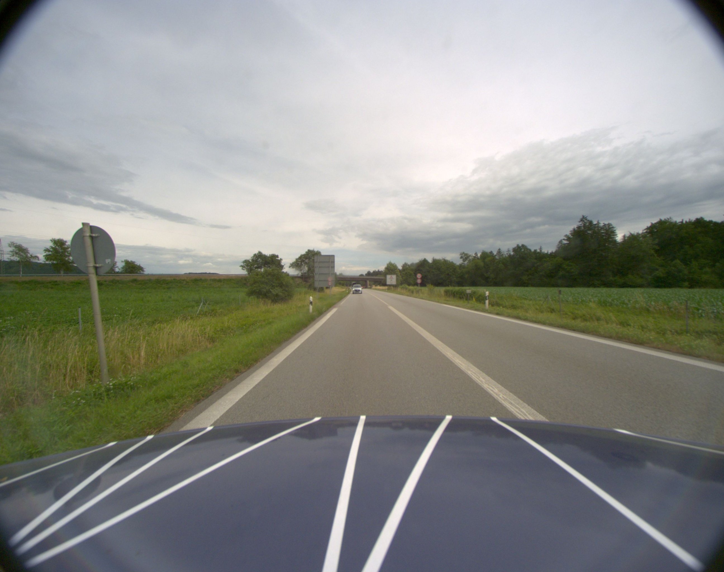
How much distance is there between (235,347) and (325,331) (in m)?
3.22

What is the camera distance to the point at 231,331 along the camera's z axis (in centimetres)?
1119

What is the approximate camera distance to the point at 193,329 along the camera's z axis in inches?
426

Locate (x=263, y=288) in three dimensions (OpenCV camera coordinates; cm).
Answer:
(-1032, -1, 2625)

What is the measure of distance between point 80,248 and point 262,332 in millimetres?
6475

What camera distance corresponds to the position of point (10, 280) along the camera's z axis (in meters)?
68.1

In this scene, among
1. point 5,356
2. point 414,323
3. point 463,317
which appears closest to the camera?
point 5,356

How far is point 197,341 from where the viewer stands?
9198 millimetres

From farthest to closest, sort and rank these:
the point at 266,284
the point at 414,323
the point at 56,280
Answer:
the point at 56,280
the point at 266,284
the point at 414,323

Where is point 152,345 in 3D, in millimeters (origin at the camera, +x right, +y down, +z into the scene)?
(-5958, 1600, 7182)

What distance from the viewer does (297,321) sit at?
35.1 feet

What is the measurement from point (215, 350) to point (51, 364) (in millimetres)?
3559

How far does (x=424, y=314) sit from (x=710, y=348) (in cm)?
925

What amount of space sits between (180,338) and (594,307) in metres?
21.4

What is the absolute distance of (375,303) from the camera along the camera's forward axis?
73.5 ft

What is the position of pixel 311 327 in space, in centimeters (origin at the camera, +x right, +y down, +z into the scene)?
(-218, 160, 1061)

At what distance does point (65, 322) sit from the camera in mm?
13457

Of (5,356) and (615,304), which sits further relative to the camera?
(615,304)

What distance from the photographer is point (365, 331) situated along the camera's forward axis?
9.13 metres

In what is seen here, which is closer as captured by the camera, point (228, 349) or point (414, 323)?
point (228, 349)

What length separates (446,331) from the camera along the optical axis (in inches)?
340

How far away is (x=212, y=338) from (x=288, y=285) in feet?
59.2

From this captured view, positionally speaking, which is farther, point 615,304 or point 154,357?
point 615,304
